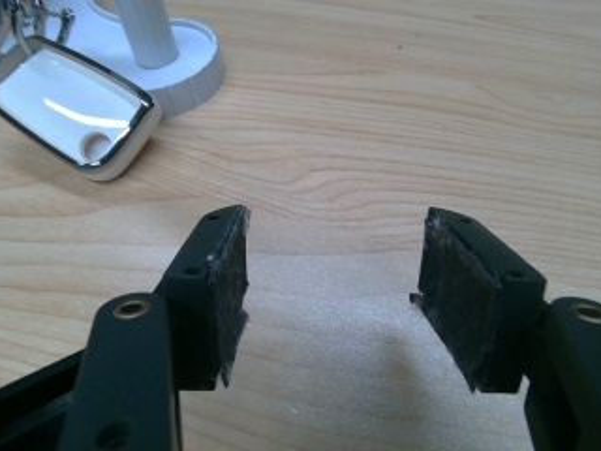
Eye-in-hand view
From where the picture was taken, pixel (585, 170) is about 159 mm away.
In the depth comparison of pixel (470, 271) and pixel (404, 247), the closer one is pixel (470, 271).
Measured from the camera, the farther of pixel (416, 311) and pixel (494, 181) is pixel (494, 181).
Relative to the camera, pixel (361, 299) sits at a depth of 132 mm.
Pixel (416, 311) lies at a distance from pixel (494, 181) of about 66 mm.
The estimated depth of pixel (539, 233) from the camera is 144 mm.
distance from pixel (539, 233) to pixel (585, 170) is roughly 40 mm
